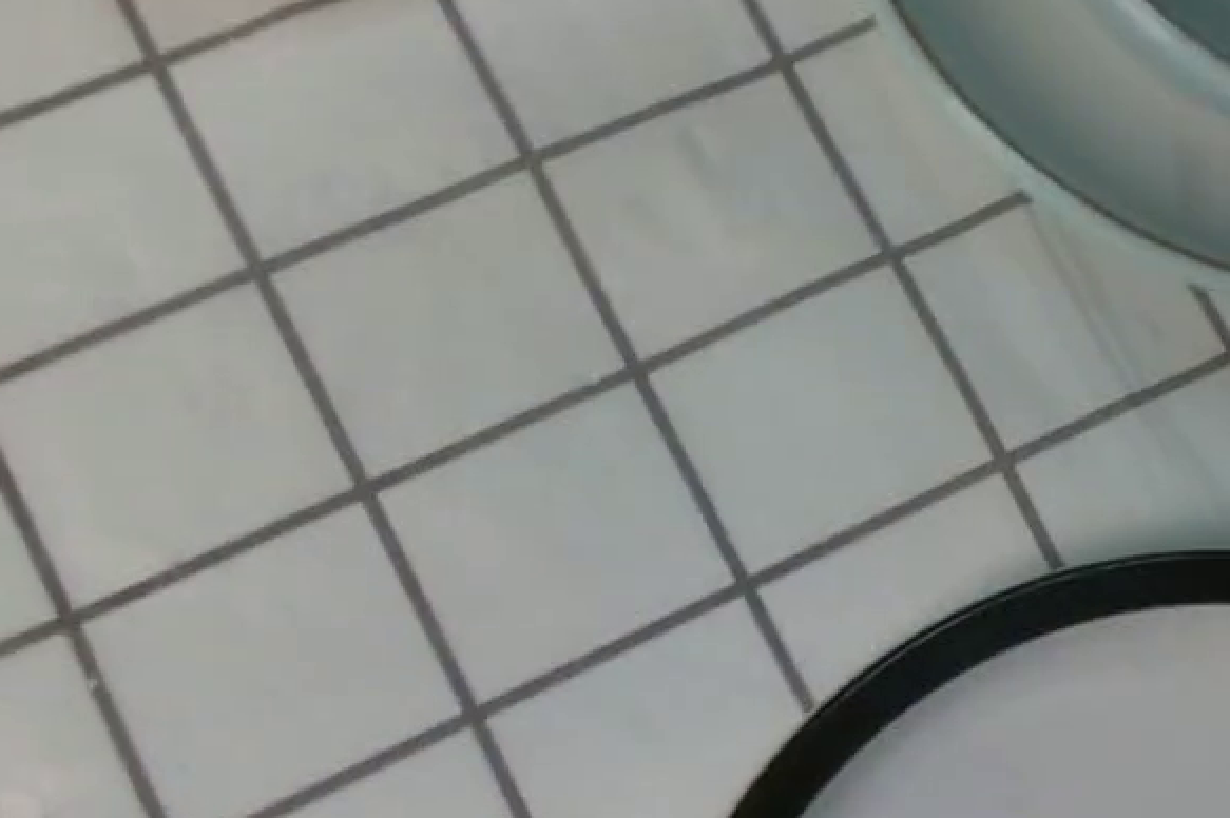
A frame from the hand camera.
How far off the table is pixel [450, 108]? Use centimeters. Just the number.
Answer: 0.0
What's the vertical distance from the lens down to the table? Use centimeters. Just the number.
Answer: 29.9
